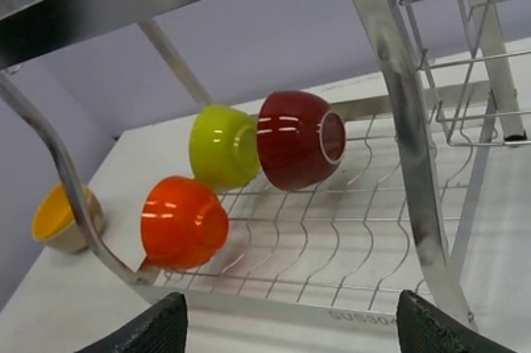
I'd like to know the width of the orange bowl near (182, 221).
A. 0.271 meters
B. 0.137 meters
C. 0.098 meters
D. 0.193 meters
C. 0.098 meters
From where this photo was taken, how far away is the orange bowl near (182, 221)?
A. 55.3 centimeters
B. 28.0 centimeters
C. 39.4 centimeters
A. 55.3 centimeters
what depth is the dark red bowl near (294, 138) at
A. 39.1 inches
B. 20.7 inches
B. 20.7 inches
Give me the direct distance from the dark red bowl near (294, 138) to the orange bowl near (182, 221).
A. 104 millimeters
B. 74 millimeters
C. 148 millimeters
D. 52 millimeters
C. 148 millimeters
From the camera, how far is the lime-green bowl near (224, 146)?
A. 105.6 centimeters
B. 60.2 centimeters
B. 60.2 centimeters
